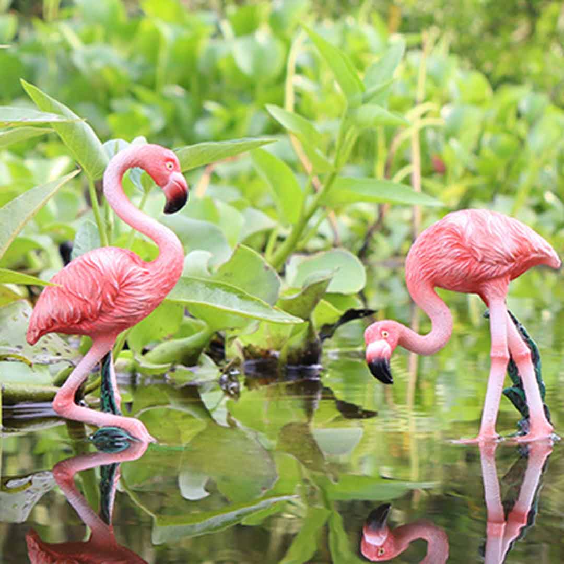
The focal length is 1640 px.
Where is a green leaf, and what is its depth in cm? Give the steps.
Position in the image: (225, 301)
Opposite edges: (174, 288), (301, 321)
Span in pixels = sqrt((301 - 174)^2 + (321 - 288)^2) = 131 px
True span: about 11.0 cm
Distance = focal length * true span / span in pixels = 1640 * 11.0 / 131 = 137.7 cm
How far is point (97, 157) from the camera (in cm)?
135.5
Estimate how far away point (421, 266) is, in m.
1.296
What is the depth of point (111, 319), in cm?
126.8
